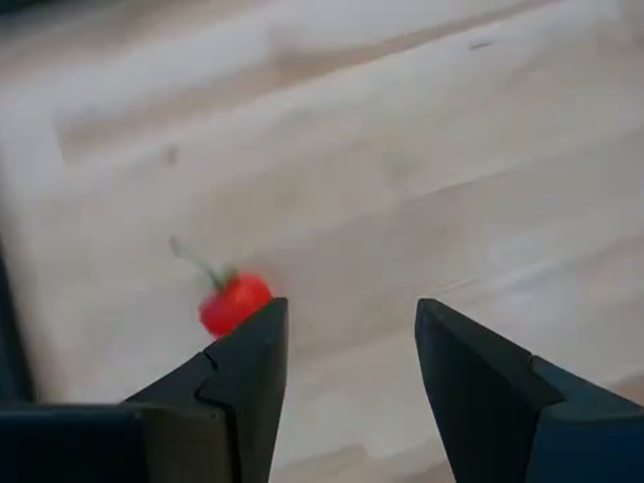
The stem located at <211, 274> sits 10.0 in from the camera.
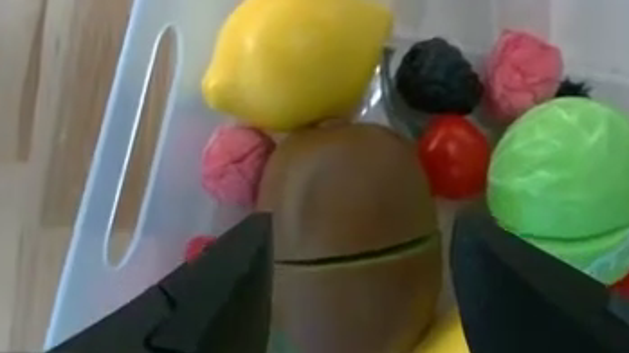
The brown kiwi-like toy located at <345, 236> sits 5.7 in from the camera.
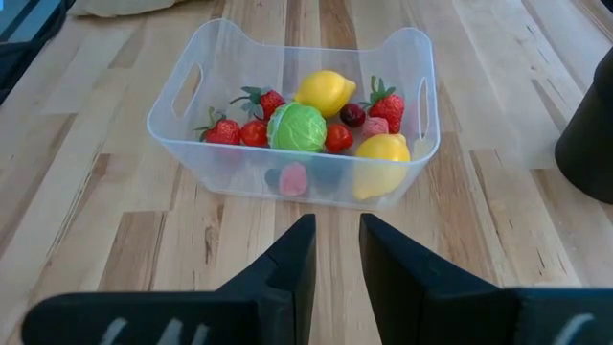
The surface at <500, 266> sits 9.1 in from the camera.
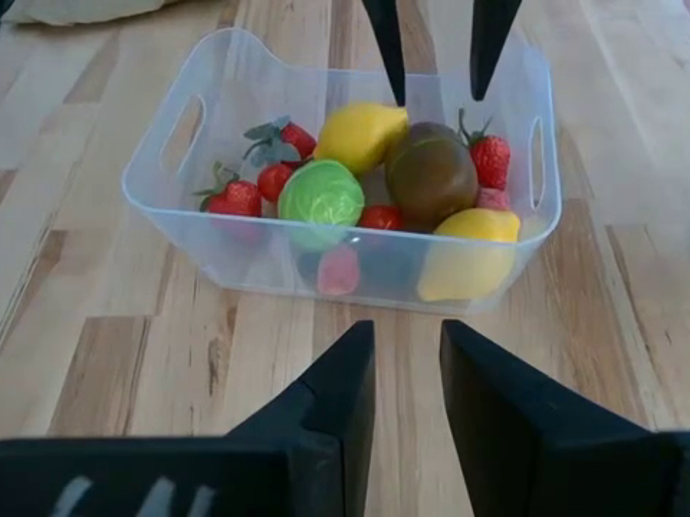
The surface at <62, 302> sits 11.1 in from the camera.
